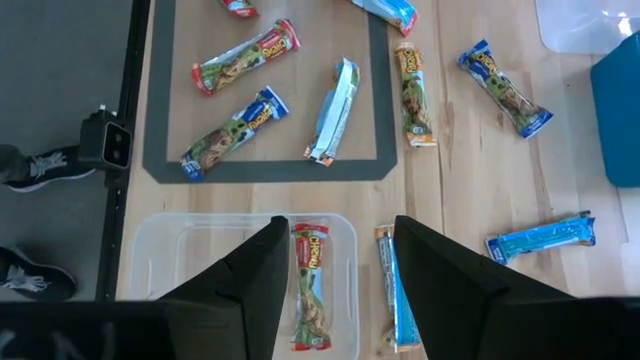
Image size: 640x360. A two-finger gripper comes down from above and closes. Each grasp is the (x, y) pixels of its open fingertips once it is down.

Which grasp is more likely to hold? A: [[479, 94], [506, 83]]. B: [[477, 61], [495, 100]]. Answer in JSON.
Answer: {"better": "A", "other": "too_narrow"}

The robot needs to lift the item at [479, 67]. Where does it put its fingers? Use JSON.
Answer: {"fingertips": [[493, 118], [524, 92]]}

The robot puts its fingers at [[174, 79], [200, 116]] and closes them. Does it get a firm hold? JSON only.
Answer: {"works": false, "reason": "misses"}

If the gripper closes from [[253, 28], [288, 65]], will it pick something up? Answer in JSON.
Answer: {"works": true}

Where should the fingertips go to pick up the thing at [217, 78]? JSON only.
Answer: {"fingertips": [[235, 42], [259, 77]]}

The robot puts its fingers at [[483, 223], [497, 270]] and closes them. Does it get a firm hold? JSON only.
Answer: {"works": false, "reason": "off_balance"}

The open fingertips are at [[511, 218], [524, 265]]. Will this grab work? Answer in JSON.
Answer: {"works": true}

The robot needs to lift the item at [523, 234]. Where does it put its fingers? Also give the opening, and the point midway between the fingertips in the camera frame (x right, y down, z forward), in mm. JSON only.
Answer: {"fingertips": [[535, 215], [544, 257]], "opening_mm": 48, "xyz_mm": [260, 68, 378]}

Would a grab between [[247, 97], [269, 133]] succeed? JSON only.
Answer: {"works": true}

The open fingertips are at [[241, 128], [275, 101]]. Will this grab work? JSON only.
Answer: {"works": false, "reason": "too_narrow"}

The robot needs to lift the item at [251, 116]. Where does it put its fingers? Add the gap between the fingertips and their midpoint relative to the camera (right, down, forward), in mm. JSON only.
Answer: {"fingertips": [[220, 121], [248, 152]], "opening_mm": 50, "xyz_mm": [-96, -48, 375]}

